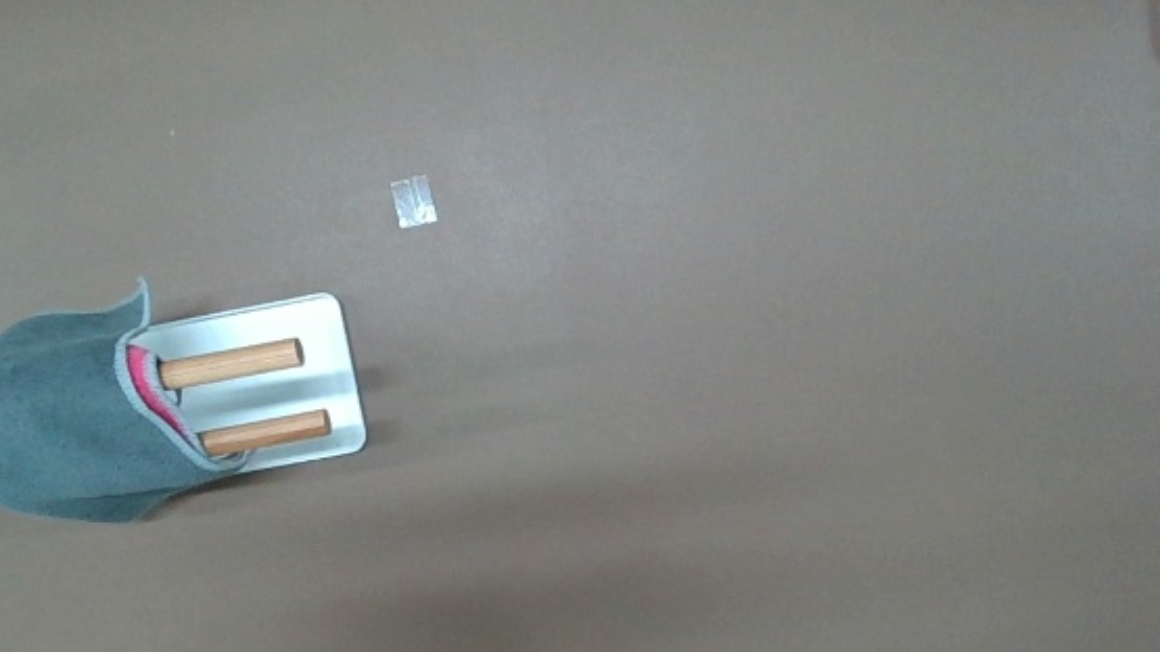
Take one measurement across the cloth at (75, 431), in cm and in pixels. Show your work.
True span ≈ 12.8 cm
Edges: (15, 327), (127, 521)
Span in pixels = sqrt((127 - 15)^2 + (521 - 327)^2) = 224 px
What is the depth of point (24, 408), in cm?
39.5
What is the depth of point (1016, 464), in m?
0.539
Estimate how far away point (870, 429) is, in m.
0.538
